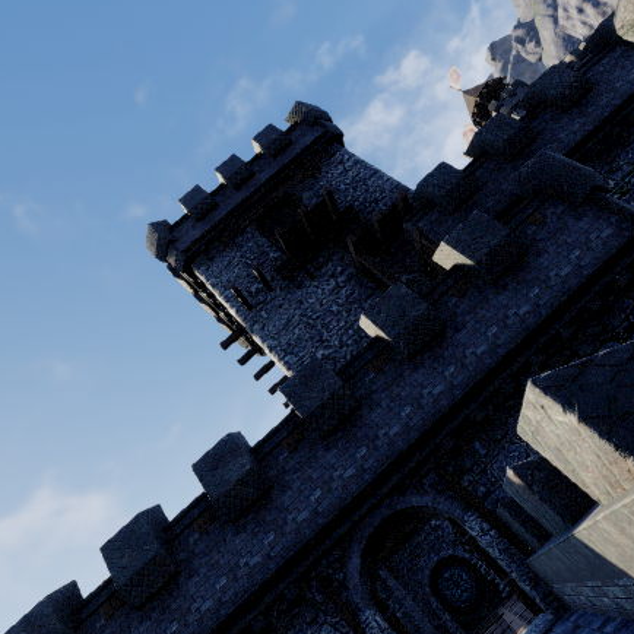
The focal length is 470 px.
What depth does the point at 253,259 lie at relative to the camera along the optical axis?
22.6 m

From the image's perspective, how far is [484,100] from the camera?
249 feet

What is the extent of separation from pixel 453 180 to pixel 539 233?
5.60m

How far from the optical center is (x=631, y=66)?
18470 mm

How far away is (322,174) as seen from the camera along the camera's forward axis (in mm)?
24043

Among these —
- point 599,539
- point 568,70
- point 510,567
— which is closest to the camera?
point 599,539

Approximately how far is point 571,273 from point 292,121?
18.9m

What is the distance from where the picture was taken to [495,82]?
252ft

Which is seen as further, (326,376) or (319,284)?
(319,284)

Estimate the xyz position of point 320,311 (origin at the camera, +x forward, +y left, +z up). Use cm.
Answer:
(1985, -17, 16)

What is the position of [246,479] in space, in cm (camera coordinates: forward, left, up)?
(1120, 173, -402)

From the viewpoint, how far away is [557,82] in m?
18.5

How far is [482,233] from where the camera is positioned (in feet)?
41.7

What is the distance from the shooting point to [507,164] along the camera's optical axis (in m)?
17.9

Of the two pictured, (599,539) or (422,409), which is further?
(422,409)

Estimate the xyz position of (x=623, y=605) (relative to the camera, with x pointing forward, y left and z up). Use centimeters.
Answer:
(488, -339, -319)

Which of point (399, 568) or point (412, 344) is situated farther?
point (399, 568)

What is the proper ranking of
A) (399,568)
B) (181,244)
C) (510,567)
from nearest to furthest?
1. (510,567)
2. (181,244)
3. (399,568)

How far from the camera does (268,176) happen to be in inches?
963

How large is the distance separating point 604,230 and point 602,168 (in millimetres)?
6369

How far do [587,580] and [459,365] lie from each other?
6477 mm

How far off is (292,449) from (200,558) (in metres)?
3.44

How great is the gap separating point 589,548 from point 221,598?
8.88 meters
